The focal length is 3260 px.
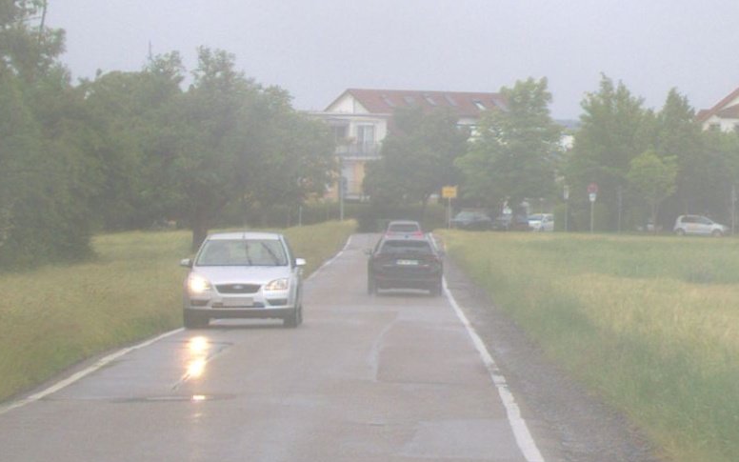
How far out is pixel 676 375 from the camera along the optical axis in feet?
88.0

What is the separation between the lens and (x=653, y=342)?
32691 millimetres

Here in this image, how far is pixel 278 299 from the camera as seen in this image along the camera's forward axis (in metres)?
50.8

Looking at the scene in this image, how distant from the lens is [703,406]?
2455 centimetres

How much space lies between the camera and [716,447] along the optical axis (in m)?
21.2

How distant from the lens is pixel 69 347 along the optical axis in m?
34.6

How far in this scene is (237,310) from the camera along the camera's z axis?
51128mm

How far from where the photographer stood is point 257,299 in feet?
166
